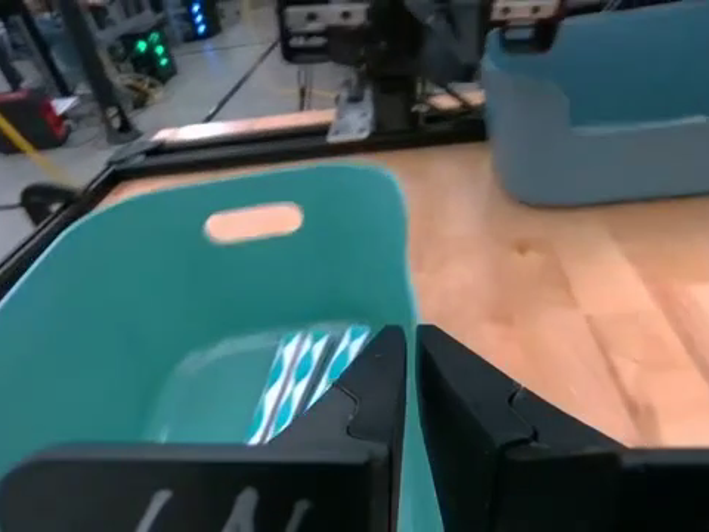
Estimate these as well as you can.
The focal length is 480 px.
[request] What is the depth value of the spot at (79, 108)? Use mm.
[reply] 3710 millimetres
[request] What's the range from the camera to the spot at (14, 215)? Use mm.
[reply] 2663 millimetres
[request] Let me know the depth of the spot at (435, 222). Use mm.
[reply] 442 millimetres
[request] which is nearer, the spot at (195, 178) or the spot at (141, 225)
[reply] The spot at (141, 225)
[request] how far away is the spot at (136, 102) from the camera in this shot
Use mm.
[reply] 4022 millimetres
